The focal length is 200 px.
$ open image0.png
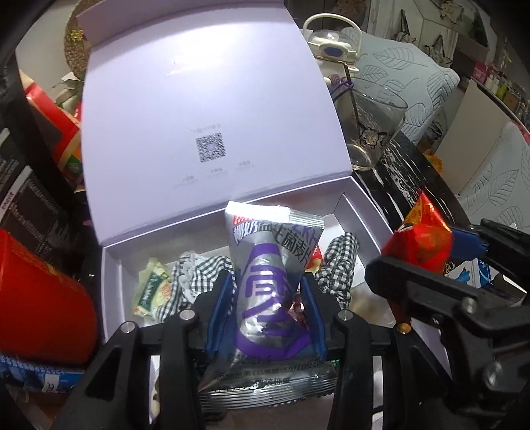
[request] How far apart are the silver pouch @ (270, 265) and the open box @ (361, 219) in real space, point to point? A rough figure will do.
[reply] Roughly 4 inches in a straight line.
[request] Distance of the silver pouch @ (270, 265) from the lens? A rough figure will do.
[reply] Estimated at 4 inches.
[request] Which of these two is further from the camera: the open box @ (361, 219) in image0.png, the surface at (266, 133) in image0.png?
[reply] The farther one is the open box @ (361, 219) in image0.png.
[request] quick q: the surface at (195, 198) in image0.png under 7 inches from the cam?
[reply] Yes.
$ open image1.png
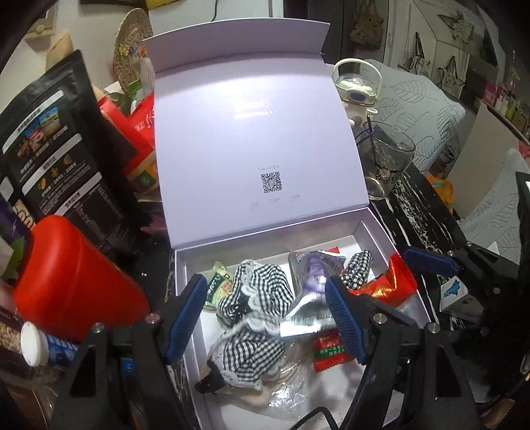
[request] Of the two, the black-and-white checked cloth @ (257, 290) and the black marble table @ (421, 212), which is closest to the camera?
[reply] The black-and-white checked cloth is the nearer one.
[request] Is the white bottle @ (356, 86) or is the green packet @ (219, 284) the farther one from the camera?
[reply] The white bottle sits farther back.
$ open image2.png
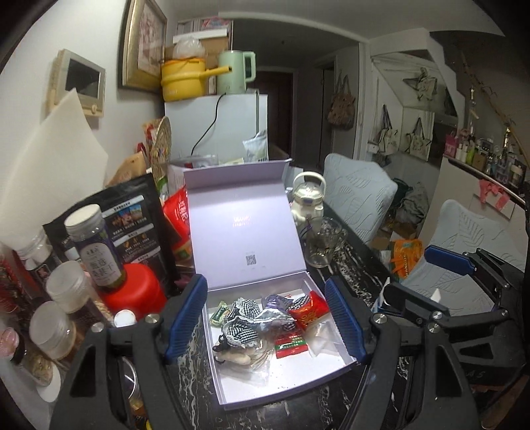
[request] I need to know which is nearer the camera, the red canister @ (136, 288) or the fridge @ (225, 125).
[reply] the red canister
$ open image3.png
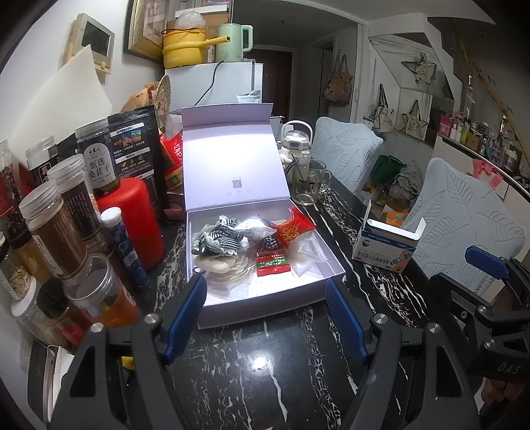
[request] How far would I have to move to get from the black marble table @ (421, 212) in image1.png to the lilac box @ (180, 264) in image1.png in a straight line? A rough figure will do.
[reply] About 15 inches.
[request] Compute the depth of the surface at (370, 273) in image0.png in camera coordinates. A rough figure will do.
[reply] I'd say 3 inches.
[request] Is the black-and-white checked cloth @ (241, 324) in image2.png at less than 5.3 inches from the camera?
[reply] No.
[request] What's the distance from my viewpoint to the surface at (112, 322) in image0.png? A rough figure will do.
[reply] The surface at (112, 322) in image0.png sits about 4 inches away.
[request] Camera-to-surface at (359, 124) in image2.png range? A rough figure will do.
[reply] Approximately 65 inches.
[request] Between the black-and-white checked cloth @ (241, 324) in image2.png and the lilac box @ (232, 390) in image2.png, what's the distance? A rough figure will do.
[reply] I get 5 inches.
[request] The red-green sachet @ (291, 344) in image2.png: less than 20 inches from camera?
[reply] Yes.
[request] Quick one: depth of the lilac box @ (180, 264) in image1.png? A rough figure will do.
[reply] 8 inches, roughly.
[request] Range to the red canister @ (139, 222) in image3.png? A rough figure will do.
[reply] Around 11 inches.
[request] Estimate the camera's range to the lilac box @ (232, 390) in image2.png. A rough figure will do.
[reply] It's roughly 9 inches from the lens.
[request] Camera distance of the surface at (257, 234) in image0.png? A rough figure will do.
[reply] 4 inches or so.
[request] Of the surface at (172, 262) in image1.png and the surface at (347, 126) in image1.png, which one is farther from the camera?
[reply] The more distant is the surface at (172, 262) in image1.png.
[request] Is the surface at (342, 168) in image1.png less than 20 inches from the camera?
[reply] Yes.
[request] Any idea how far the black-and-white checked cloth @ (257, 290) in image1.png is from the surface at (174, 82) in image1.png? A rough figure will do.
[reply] 10 inches or so.
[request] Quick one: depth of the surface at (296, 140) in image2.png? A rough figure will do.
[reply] The depth is 142 inches.
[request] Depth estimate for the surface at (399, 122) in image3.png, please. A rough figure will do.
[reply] 69 inches from the camera.
